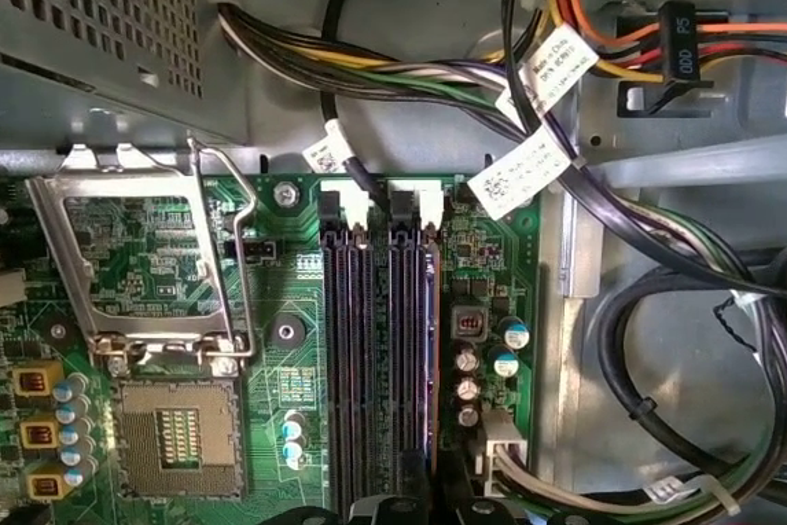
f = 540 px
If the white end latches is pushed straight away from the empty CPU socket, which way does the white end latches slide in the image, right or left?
Right
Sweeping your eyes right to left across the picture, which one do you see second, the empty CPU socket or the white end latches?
The empty CPU socket
